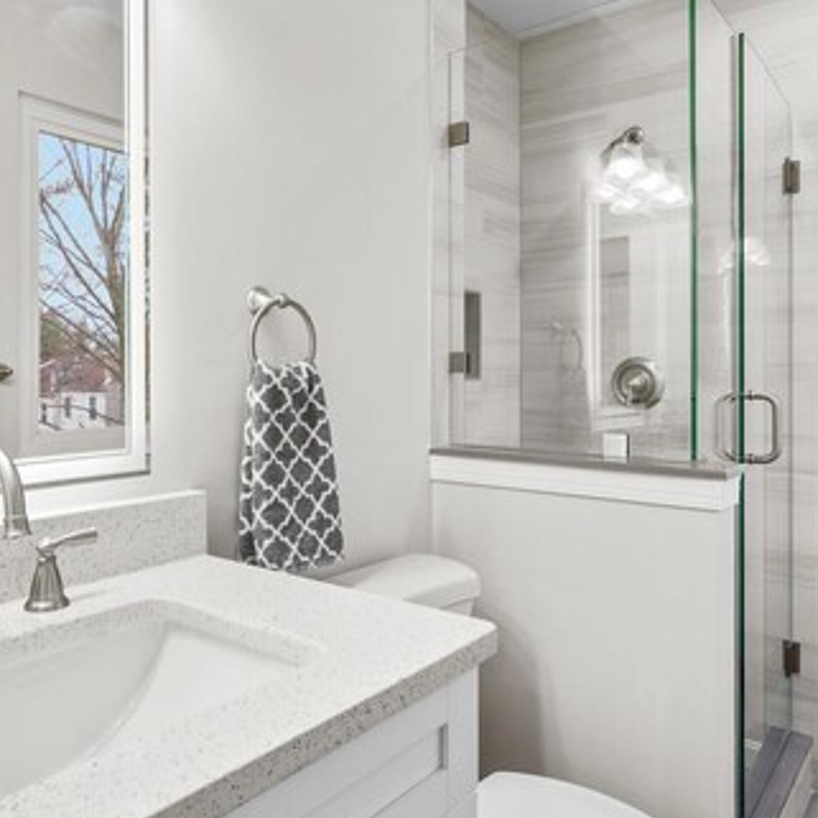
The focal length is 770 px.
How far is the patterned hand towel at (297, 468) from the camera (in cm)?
140.6
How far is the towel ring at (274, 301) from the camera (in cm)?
145.2
